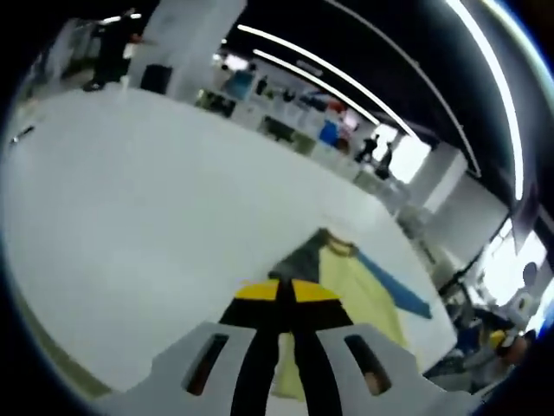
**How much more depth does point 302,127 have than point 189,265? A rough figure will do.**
2153 mm.

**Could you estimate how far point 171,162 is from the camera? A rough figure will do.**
428 mm.

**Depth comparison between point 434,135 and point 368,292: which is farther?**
Point 434,135.

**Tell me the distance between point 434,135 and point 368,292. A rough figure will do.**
6042 mm.

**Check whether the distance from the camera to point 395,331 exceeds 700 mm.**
No.

